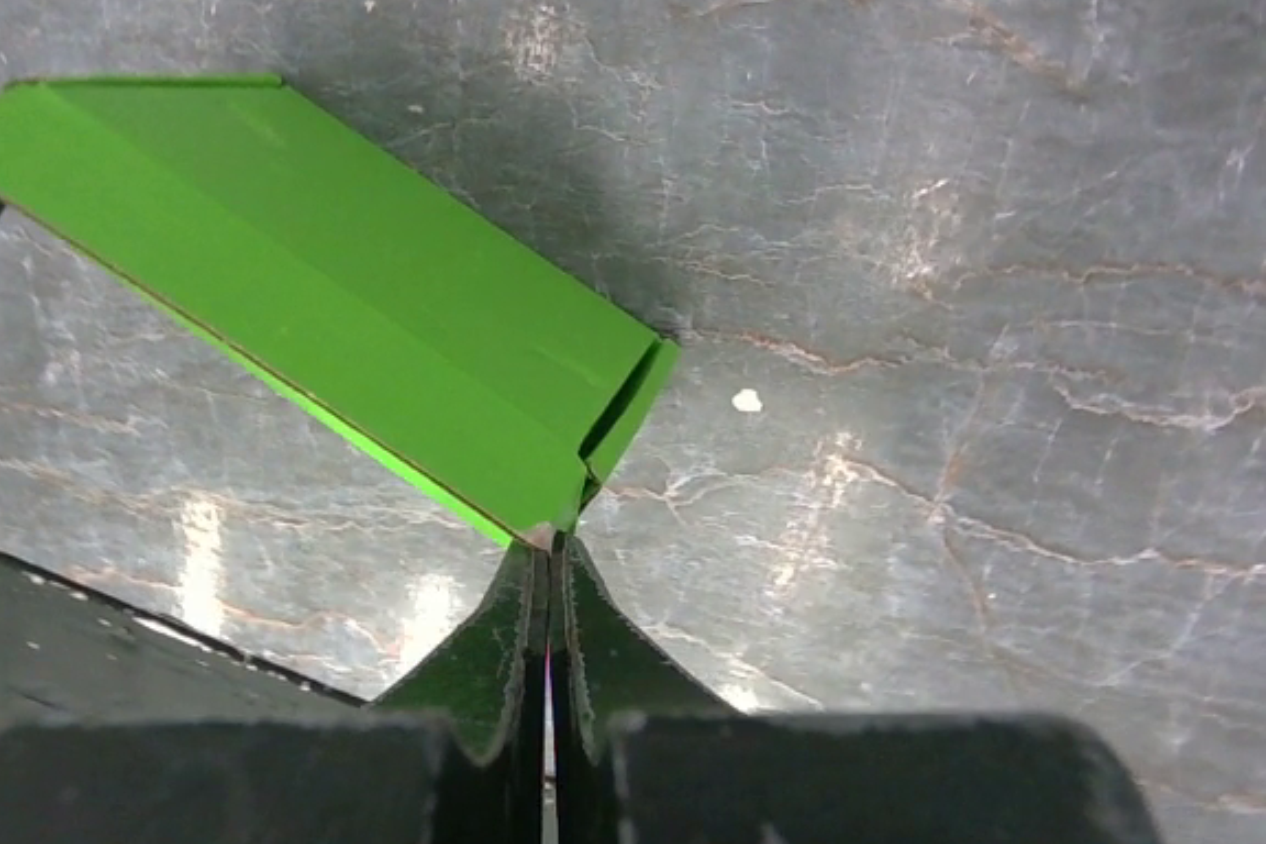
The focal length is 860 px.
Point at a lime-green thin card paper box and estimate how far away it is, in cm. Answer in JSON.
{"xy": [321, 262], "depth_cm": 16.0}
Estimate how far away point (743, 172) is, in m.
0.200
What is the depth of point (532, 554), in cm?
13.4
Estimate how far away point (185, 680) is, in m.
0.322
